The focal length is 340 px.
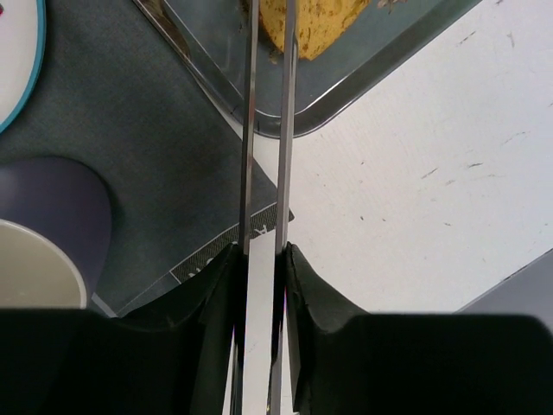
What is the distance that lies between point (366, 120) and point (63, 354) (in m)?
0.253

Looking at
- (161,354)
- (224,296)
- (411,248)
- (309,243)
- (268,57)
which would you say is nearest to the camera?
(161,354)

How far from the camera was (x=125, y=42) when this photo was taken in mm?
191

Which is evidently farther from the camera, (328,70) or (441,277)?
(441,277)

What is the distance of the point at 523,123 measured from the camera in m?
0.285

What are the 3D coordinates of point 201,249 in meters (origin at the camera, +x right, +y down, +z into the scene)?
(-0.059, 0.029, 0.267)

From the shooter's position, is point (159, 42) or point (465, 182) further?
point (465, 182)

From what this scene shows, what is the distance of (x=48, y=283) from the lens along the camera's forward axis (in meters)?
0.157

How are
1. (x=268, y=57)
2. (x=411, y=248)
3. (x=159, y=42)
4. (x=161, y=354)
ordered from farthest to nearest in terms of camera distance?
(x=411, y=248) > (x=268, y=57) > (x=159, y=42) > (x=161, y=354)

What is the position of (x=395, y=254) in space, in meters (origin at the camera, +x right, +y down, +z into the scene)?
(0.115, 0.041, 0.327)

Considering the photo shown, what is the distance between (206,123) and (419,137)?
168 mm

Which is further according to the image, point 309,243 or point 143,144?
point 309,243

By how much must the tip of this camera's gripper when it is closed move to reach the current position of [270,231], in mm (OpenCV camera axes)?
(1, -1, 127)

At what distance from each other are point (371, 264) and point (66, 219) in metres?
0.259

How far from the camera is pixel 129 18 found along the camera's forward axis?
186 millimetres

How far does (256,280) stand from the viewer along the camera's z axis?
304 mm

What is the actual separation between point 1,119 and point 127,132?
0.066 m

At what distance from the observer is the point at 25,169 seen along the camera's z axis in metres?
0.179

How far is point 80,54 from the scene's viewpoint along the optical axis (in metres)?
0.191

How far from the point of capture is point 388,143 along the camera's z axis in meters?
0.268

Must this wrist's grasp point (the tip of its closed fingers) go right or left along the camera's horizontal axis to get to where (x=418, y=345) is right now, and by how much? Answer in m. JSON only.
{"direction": "right", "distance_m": 0.020}

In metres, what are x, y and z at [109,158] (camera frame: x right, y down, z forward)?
(-0.111, -0.036, 0.223)

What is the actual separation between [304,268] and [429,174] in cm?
22.3

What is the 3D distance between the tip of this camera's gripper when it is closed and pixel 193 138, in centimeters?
11.0

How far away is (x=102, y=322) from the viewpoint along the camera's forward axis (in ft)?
0.131

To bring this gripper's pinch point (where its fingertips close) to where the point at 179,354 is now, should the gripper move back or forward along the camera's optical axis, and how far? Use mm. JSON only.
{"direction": "back", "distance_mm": 90}

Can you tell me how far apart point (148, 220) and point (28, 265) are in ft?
0.332
